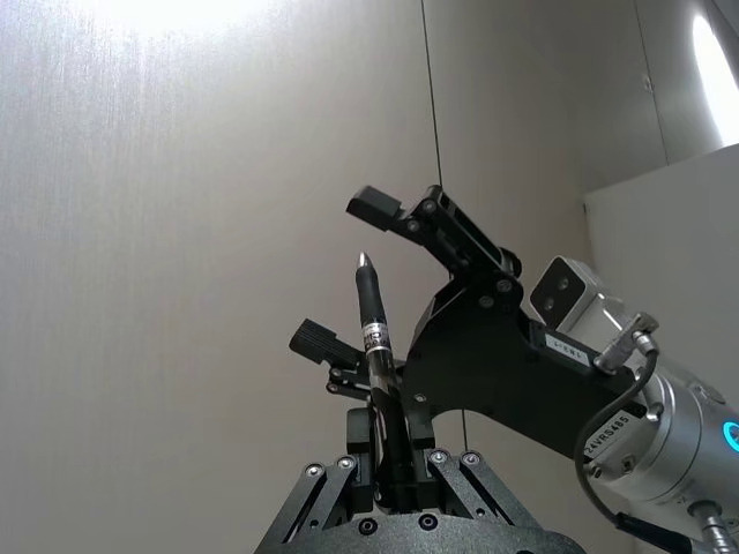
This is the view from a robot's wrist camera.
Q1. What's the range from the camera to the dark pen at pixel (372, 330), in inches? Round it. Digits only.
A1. 7

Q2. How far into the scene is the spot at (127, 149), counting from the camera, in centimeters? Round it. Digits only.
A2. 40

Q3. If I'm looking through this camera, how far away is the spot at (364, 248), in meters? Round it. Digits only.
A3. 0.55

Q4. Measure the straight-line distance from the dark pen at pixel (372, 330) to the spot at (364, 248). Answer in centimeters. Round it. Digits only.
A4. 38

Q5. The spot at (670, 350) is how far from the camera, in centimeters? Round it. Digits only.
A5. 80

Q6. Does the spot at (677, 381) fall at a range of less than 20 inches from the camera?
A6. Yes

